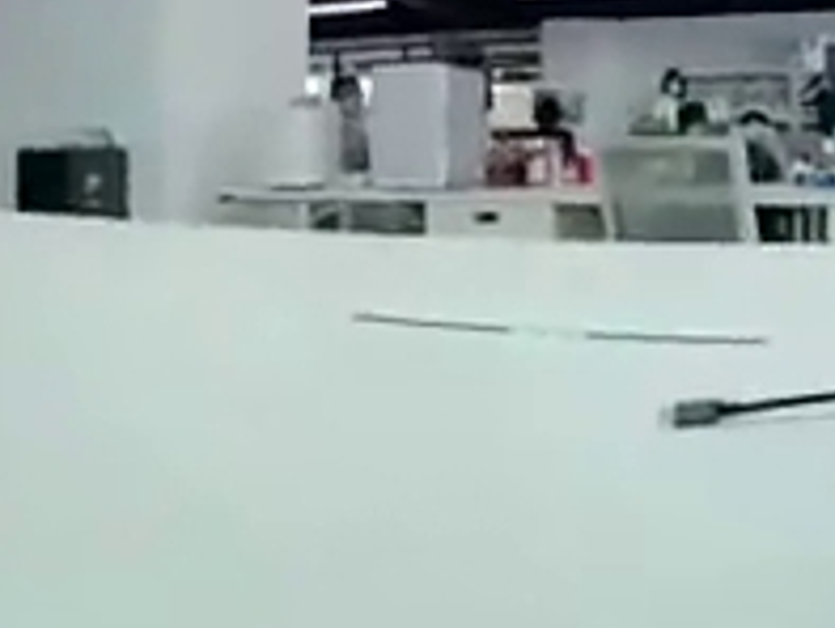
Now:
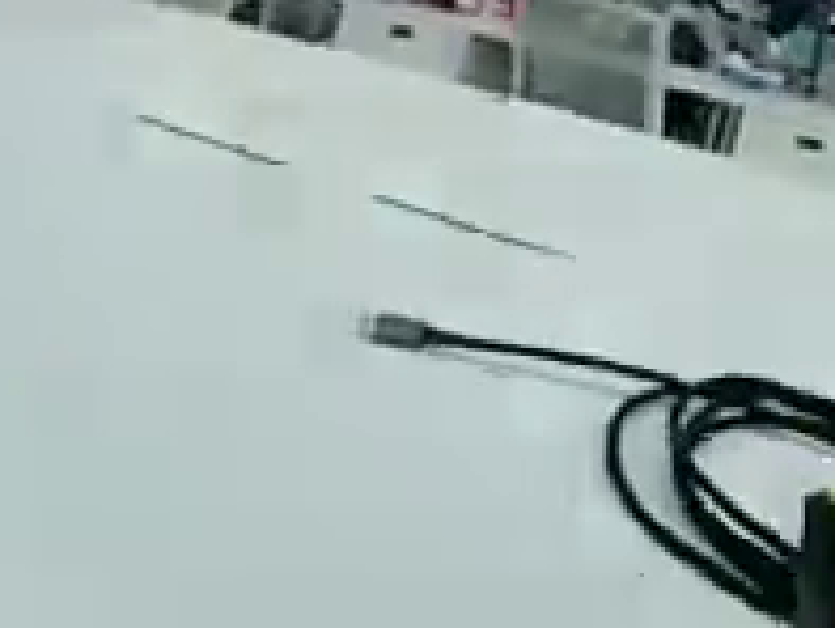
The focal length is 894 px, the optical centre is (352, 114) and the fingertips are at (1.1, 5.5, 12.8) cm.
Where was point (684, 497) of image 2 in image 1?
out of view
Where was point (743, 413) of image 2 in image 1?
out of view
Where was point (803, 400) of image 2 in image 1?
out of view
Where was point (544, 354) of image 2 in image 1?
[814, 399]
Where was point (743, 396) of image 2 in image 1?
out of view
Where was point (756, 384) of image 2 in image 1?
out of view
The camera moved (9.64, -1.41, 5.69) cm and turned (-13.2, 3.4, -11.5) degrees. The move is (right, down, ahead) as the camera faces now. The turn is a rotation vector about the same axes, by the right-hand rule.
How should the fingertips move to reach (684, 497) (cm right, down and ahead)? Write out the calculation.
Match in image 1: out of view, so can't triangulate
Depth: about 24.9 cm
Right of the camera: about 10.4 cm
Down from the camera: about 12.0 cm
From the fingertips = (right, down, depth) - fingertips = (10.4, 12.0, 24.9) - (1.1, 5.5, 12.8) = (9.3, 6.5, 12.1) cm
Between the fingers? no
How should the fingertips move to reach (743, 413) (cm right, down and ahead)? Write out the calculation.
Match in image 1: out of view, so can't triangulate
Depth: about 31.3 cm
Right of the camera: about 15.3 cm
Down from the camera: about 11.7 cm
From the fingertips = (right, down, depth) - fingertips = (15.3, 11.7, 31.3) - (1.1, 5.5, 12.8) = (14.2, 6.2, 18.5) cm
Between the fingers? no
